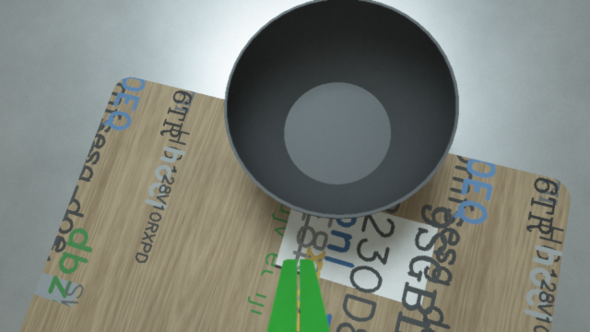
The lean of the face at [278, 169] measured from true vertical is 39°.
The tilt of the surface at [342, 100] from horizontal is 0°.
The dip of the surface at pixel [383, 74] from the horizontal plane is 52°.
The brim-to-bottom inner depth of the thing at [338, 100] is 4.5 cm.
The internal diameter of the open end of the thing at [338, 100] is 9.6 cm.
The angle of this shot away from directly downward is 13°.
